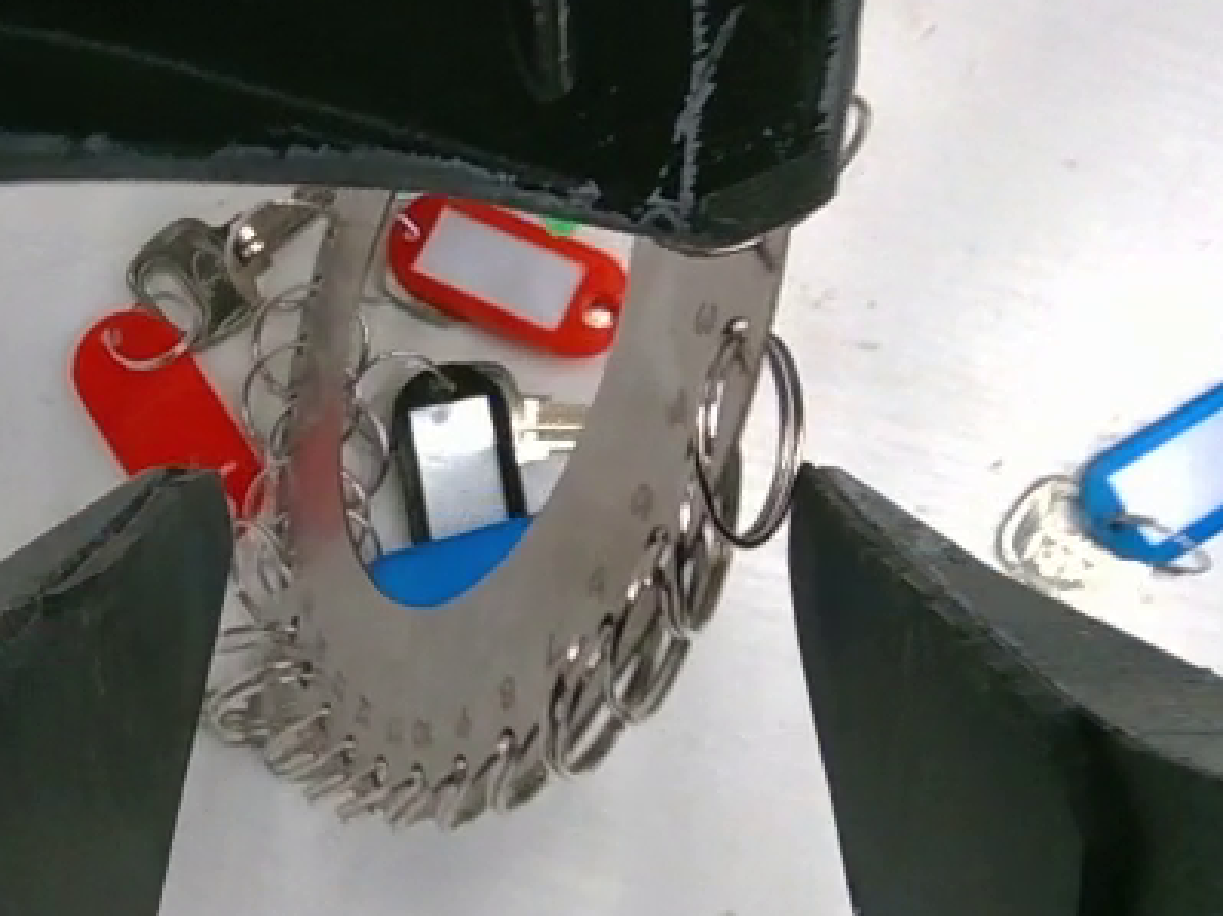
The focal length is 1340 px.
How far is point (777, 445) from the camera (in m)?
0.25
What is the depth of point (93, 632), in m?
0.11
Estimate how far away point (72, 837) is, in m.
0.10
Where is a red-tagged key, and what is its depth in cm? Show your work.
Position in the image: (157, 412)
Endpoints: (115, 451), (213, 389)
Span in pixels = √((213 - 115)² + (451 - 389)²) = 116 px
Physical span ≈ 2.3 cm
Depth = focal length · physical span / span in pixels = 1340 · 2.3 / 116 = 26.6 cm
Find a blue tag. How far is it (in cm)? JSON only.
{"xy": [1206, 467], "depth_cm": 24.7}
